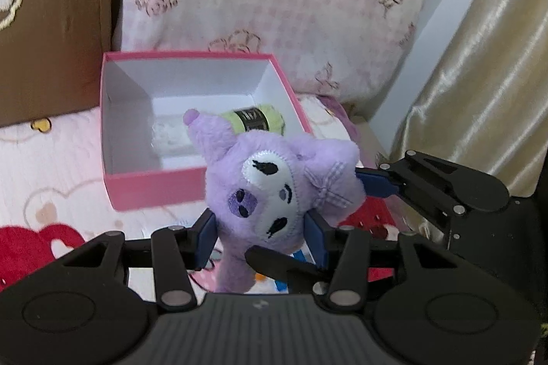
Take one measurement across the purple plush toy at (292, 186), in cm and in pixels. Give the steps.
Actual size ≈ 8.3 cm
Opposite edges: (207, 203), (355, 174)
Apparent size = √((355 − 207)² + (203 − 174)²) = 151 px
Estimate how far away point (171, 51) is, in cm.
40.6
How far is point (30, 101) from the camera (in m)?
0.333
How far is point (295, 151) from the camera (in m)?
0.155
